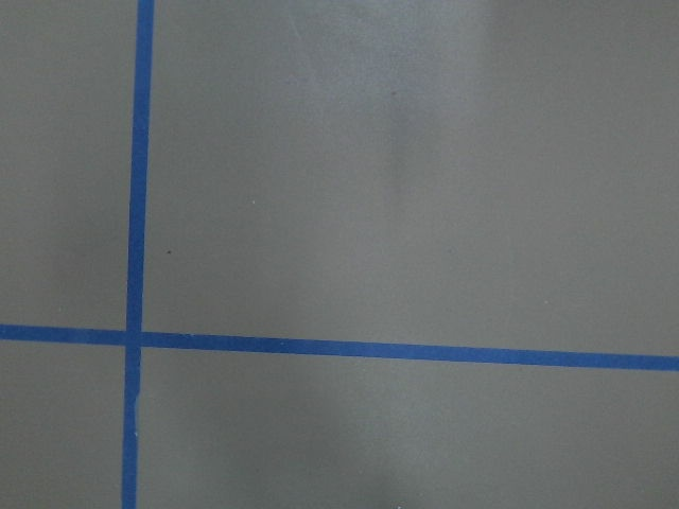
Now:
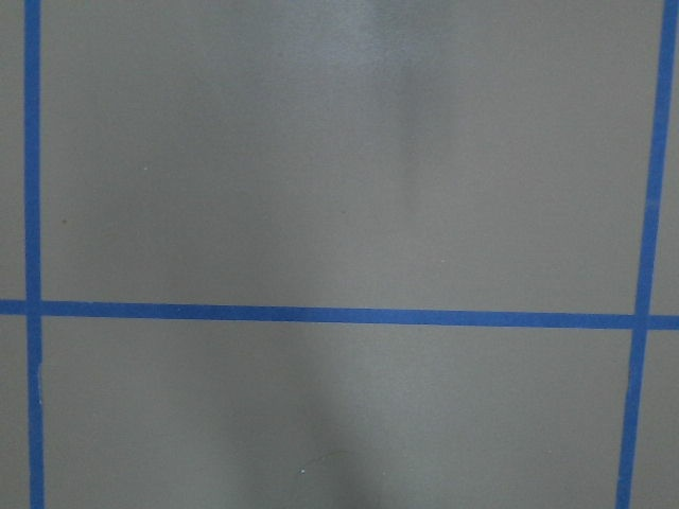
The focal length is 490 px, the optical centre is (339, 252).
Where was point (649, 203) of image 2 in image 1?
out of view
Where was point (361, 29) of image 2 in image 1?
[476, 68]
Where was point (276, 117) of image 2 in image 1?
[388, 153]
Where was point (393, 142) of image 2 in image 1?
[503, 181]
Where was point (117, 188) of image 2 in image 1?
[225, 220]
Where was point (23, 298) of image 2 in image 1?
[124, 328]
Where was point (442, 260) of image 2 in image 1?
[547, 299]
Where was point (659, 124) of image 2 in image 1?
out of view
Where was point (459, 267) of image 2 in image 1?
[563, 307]
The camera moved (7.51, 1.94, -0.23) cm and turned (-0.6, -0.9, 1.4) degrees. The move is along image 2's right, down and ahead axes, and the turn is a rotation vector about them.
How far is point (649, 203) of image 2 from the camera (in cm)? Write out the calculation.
Same point in image 1: out of view, so can't triangulate
Depth by eye ≈ 32.3 cm
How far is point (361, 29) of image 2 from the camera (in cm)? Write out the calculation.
Same point in image 1: (476, 68)
Lens distortion: small
Without the rotation = (476, 68) rotated by (0.6, 0.9, -1.4) degrees = (480, 58)
Shift in x = 480 - 361 = 119 px
Pixels from centre = 480 - 339 = 141 px
Depth = (focal length × move right - pixels from centre × move ahead) / shift = (490 × 7.51 - 141 × (-0.23)) / 119 = (3679.9 - (-32.43)) / 119 = 3712.33 / 119 = 31.2 cm
